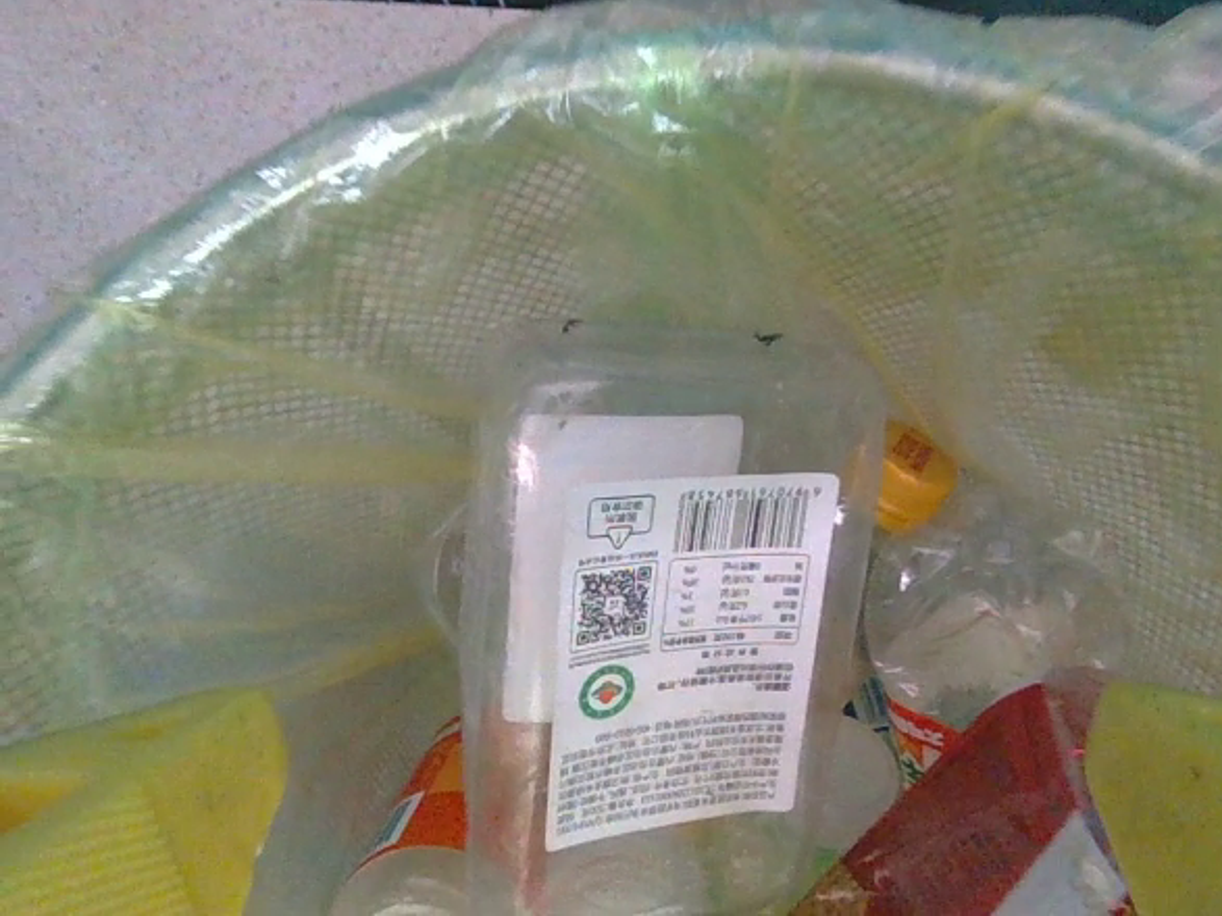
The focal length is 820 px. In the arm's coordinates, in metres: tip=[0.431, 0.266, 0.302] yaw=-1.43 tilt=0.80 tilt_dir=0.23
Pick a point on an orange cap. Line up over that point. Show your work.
Orange cap: at (910, 484)
Going straight down, the gripper lands at: (718, 717)
Offset right in the picture ≈ 0.052 m
Offset up in the picture ≈ 0.058 m
Picture right, in the arm's axes = (cos(yaw), sin(yaw)) = (cos(-1.43), sin(-1.43)) = (0.140, -0.990)
Picture up, in the arm's axes = (-sin(yaw), cos(yaw)) = (0.990, 0.140)
Move = offset right × picture right + offset up × picture up = 0.052 × (0.140, -0.990) + 0.058 × (0.990, 0.140) = (0.065, -0.043) m
New position = tip + move = (0.431, 0.266) + (0.065, -0.043) = (0.496, 0.223) m
Distance to move = √(0.065² + (-0.043)²) = 0.078 m
Lined up to begin with (within 0.02 m)? 0.078 ≥ 0.02, so no
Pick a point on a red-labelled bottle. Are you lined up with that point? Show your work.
Red-labelled bottle: at (1000, 792)
Going straight down, the gripper lands at: (718, 717)
Offset right in the picture ≈ 0.053 m
Offset up in the picture ≈ -0.014 m
Picture right, in the arm's axes = (cos(yaw), sin(yaw)) = (cos(-1.43), sin(-1.43)) = (0.140, -0.990)
Picture up, in the arm's axes = (-sin(yaw), cos(yaw)) = (0.990, 0.140)
Move = offset right × picture right + offset up × picture up = 0.053 × (0.140, -0.990) + (-0.014) × (0.990, 0.140) = (-0.006, -0.054) m
New position = tip + move = (0.431, 0.266) + (-0.006, -0.054) = (0.425, 0.212) m
Distance to move = √((-0.006)² + (-0.054)²) = 0.054 m
Lined up (within 0.02 m)? 0.054 ≥ 0.02, so no
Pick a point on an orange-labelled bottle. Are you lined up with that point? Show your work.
Orange-labelled bottle: at (406, 833)
Going straight down, the gripper lands at: (718, 717)
Offset right in the picture ≈ -0.086 m
Offset up in the picture ≈ -0.030 m
Picture right, in the arm's axes = (cos(yaw), sin(yaw)) = (cos(-1.43), sin(-1.43)) = (0.140, -0.990)
Picture up, in the arm's axes = (-sin(yaw), cos(yaw)) = (0.990, 0.140)
Move = offset right × picture right + offset up × picture up = -0.086 × (0.140, -0.990) + (-0.030) × (0.990, 0.140) = (-0.042, 0.081) m
New position = tip + move = (0.431, 0.266) + (-0.042, 0.081) = (0.389, 0.347) m
Distance to move = √((-0.042)² + 0.081²) = 0.091 m
Lined up (within 0.02 m)? 0.091 ≥ 0.02, so no
